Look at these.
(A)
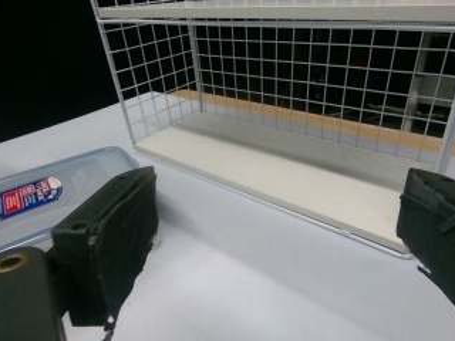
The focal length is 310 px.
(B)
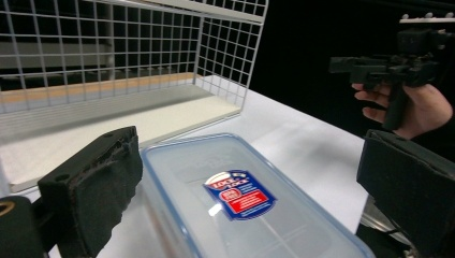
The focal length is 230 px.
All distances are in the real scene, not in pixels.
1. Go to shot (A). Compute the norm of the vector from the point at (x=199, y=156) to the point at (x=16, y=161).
29 cm
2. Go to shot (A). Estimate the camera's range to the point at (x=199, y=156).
43 cm
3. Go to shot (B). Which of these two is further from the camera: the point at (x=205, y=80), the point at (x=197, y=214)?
The point at (x=205, y=80)
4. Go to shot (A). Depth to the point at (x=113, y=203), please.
8 cm
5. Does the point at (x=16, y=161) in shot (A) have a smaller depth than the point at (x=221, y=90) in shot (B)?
Yes
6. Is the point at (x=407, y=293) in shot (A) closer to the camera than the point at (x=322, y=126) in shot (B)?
Yes
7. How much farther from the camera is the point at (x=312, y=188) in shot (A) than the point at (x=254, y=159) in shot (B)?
10 cm
